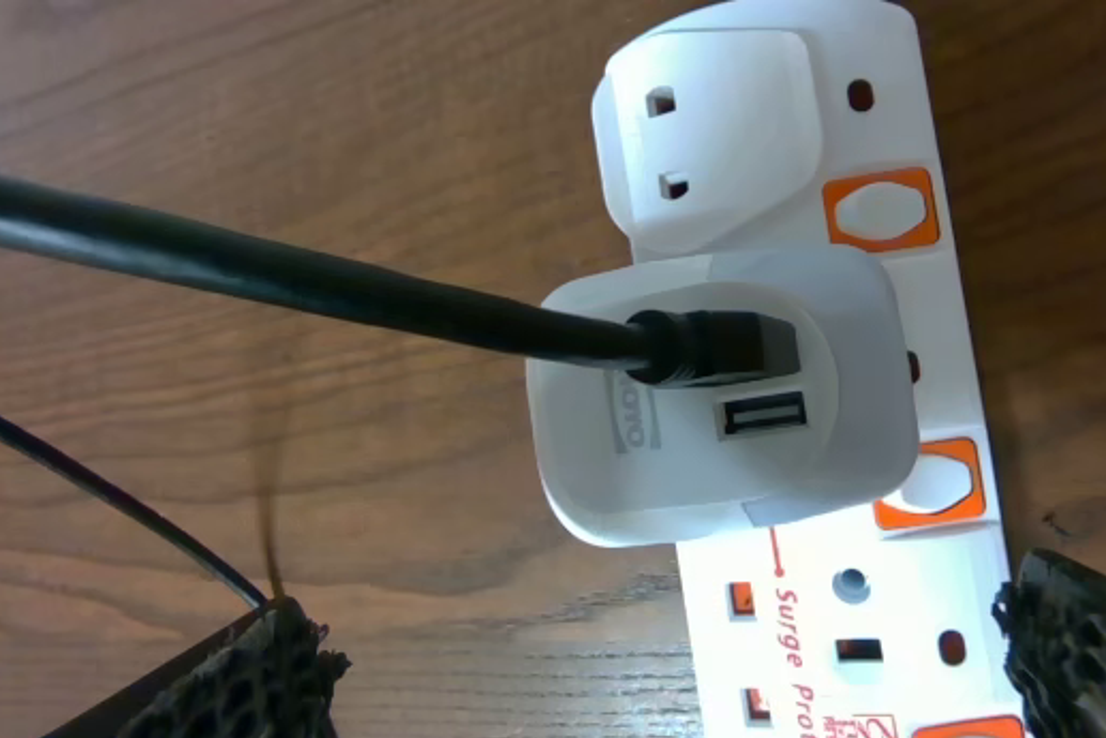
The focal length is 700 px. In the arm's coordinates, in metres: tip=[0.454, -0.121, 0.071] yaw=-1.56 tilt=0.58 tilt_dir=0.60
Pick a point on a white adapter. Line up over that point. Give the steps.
White adapter: pixel (674, 463)
Going straight down, the gripper lands at: (725, 559)
Gap right in the picture ≈ -0.001 m
Gap up in the picture ≈ 0.022 m
Picture right, in the arm's axes = (cos(yaw), sin(yaw)) = (cos(-1.56), sin(-1.56)) = (0.011, -1.000)
Picture up, in the arm's axes = (-sin(yaw), cos(yaw)) = (1.000, 0.011)
Move = gap right × picture right + gap up × picture up = -0.001 × (0.011, -1.000) + 0.022 × (1.000, 0.011) = (0.022, 0.001) m
Goal = tip + move = (0.454, -0.121) + (0.022, 0.001) = (0.476, -0.120) m
Length of the move = √(0.022² + 0.001²) = 0.022 m
Lined up before the move (within 0.02 m)? 0.022 ≥ 0.02, so no
